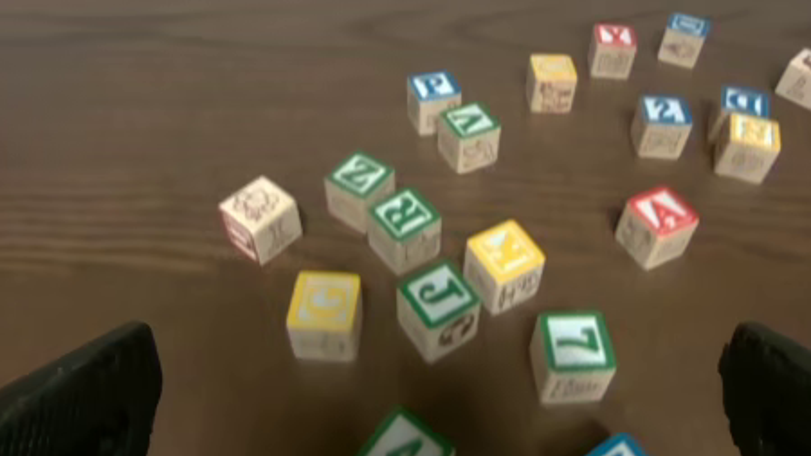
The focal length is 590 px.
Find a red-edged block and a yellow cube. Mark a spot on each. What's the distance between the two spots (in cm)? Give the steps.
Red-edged block: at (658, 222), depth ≈ 31.5 cm
Yellow cube: at (501, 256), depth ≈ 29.5 cm
Difference across the image ≈ 8.8 cm
Depth difference = 31.5 − 29.5 = 2.0 cm
Distance = √(difference across the image² + depth difference²) = √(8.8² + 2.0²) = 9.0 cm
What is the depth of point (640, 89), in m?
0.45
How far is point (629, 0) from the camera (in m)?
0.56
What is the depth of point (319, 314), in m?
0.27
